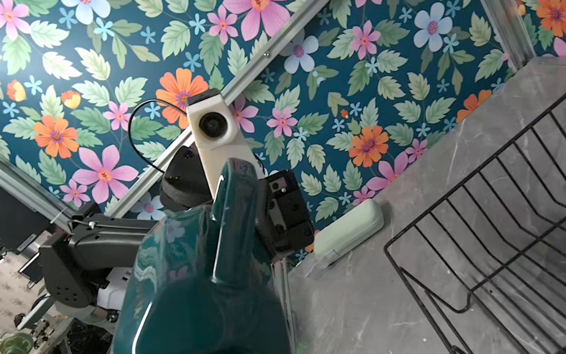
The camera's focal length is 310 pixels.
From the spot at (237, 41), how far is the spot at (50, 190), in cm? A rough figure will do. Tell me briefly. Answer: approx 55 cm
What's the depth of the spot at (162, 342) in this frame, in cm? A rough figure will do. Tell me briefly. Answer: Looks like 10 cm.
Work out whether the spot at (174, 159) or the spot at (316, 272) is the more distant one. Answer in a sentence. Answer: The farther one is the spot at (316, 272).
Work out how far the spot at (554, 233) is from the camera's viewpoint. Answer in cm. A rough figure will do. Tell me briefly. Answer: Estimated at 37 cm.
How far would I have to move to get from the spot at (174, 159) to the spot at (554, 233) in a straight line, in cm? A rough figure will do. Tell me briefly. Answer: About 47 cm.
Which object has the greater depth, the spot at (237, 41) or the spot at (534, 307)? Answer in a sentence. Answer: The spot at (237, 41) is the more distant one.
